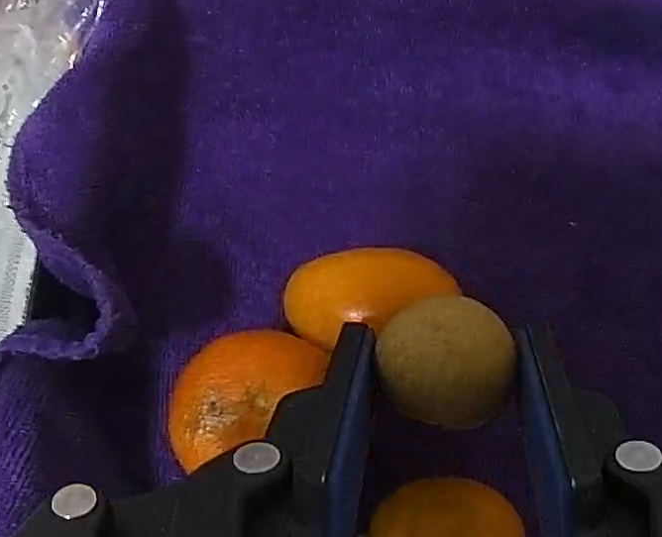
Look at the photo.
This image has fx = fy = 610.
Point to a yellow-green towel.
no yellow-green towel in view
Where in the image can you see a brown-green kiwi?
445,362
So which is further, the point at 226,340 or the point at 109,535?
the point at 226,340
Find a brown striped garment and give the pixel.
not in view
Give me the range from the camera to the purple towel @ 454,134. Round it. Write numbers in words.
eighteen centimetres
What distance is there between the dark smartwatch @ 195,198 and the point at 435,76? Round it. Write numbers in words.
no dark smartwatch in view
